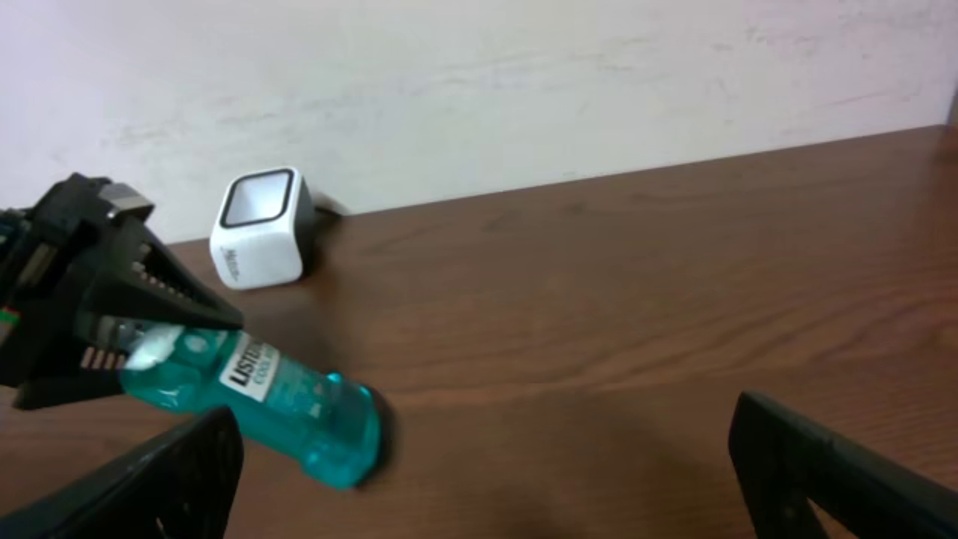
Suppose both were swapped for identical balls at the same spots. Which ball would appear larger, the white cube-shaped scanner or the mouthwash bottle near 198,369? the mouthwash bottle
If the gripper is at the image centre, which way, left or right, must it move in the image to get away from the white cube-shaped scanner? right
Which of the white cube-shaped scanner or the mouthwash bottle near 198,369 would a ball rolled straight from the camera at constant speed take longer to hit, if aimed at each in turn? the white cube-shaped scanner
Which word, left or right, makes 'the white cube-shaped scanner is not to the ___ of the gripper' true from the camera's view? right
Using top-left origin pixel coordinates, which of the mouthwash bottle near 198,369 or the white cube-shaped scanner has the minimum vertical coordinate? the white cube-shaped scanner
